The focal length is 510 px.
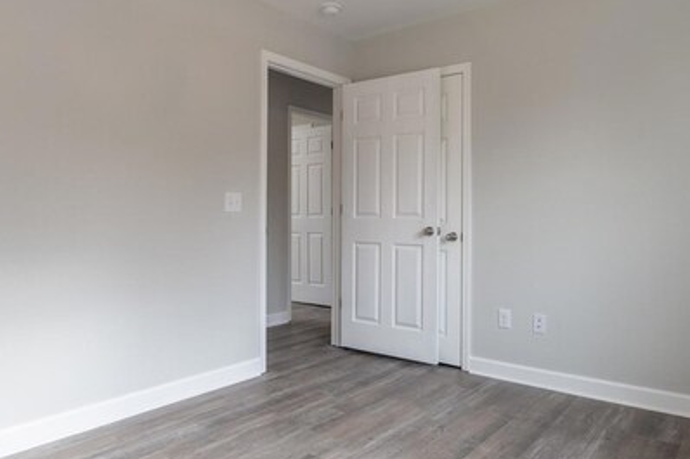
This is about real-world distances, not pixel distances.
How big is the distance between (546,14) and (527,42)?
0.64 feet

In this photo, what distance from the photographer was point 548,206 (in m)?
3.18

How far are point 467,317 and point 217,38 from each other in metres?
2.47

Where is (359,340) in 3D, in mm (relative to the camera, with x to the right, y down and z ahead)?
(113, 846, 3970)

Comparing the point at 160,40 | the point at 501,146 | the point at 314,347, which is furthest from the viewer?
the point at 314,347

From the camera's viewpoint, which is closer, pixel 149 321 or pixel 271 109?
pixel 149 321

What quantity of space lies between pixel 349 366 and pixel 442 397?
80 cm

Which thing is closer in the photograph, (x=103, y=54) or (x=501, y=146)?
(x=103, y=54)

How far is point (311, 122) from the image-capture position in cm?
584

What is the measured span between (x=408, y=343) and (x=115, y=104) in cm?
248

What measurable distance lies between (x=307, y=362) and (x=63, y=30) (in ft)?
8.40

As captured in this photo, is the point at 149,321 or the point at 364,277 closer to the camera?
the point at 149,321

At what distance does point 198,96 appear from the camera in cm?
301

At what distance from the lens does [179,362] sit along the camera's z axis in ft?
9.83

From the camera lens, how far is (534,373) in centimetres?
327

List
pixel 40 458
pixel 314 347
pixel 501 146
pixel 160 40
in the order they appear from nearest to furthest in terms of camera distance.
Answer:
pixel 40 458 < pixel 160 40 < pixel 501 146 < pixel 314 347

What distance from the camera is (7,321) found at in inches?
89.7

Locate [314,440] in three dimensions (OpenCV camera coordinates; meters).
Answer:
(-0.14, 0.98, 2.44)

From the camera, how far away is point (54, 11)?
2374mm

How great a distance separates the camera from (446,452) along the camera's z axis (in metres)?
2.33

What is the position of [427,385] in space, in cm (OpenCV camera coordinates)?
(52, 97, 324)

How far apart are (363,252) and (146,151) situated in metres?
1.81

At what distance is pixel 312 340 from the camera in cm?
434
